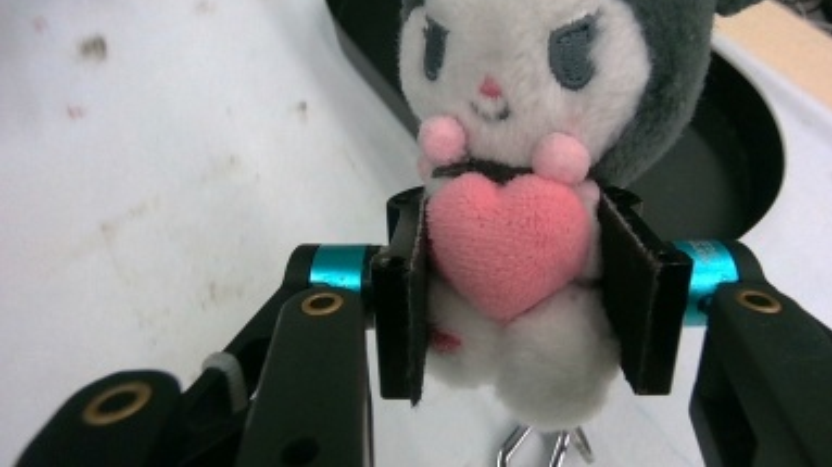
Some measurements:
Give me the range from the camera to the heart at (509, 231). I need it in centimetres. 8.4 centimetres
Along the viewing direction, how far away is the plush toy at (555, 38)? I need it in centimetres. 8.3 centimetres
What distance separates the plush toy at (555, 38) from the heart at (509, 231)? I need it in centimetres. 3.5 centimetres
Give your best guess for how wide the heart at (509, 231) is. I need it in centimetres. 2.9 centimetres
